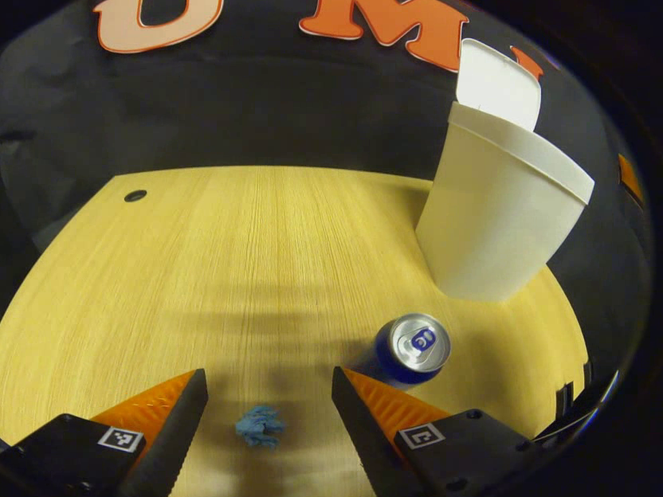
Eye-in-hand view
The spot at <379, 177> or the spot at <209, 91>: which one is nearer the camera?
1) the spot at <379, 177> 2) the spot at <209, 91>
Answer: 2) the spot at <209, 91>
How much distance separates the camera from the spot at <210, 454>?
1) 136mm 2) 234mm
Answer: 1) 136mm
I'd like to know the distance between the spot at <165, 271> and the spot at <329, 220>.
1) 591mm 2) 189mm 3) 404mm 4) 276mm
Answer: 4) 276mm
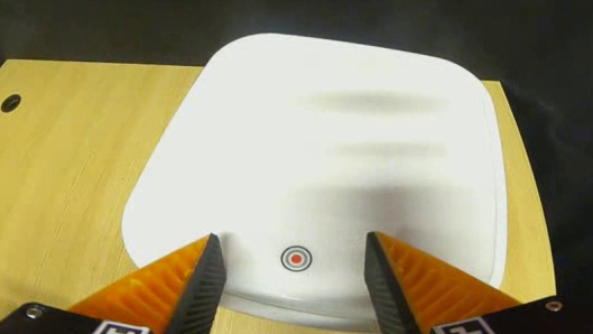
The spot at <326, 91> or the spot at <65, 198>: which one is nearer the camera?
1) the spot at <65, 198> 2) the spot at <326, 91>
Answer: 2) the spot at <326, 91>
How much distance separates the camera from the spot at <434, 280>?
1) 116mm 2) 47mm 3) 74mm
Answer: 1) 116mm
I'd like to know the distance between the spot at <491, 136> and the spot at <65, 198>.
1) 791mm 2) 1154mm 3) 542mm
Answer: 3) 542mm
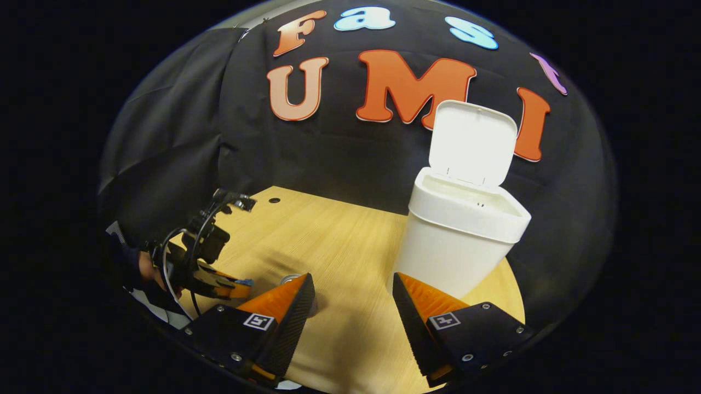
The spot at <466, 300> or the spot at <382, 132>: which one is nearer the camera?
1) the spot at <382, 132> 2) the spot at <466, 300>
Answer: 2) the spot at <466, 300>
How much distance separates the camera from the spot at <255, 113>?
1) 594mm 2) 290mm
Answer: 1) 594mm
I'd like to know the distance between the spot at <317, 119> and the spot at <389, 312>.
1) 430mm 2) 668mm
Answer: 2) 668mm
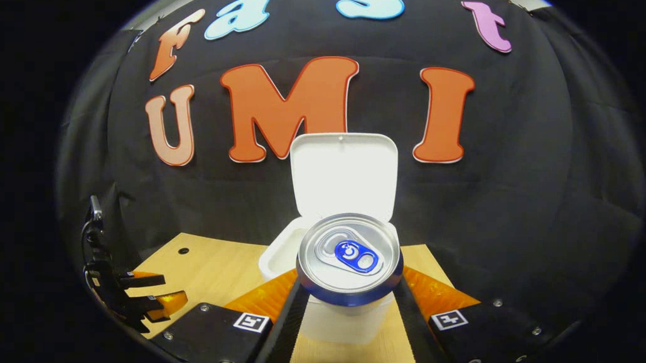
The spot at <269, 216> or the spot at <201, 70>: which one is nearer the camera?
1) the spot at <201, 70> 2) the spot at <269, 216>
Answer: 1) the spot at <201, 70>
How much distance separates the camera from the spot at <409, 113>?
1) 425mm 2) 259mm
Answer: 1) 425mm
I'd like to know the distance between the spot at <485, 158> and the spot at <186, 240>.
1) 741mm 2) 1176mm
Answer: 2) 1176mm
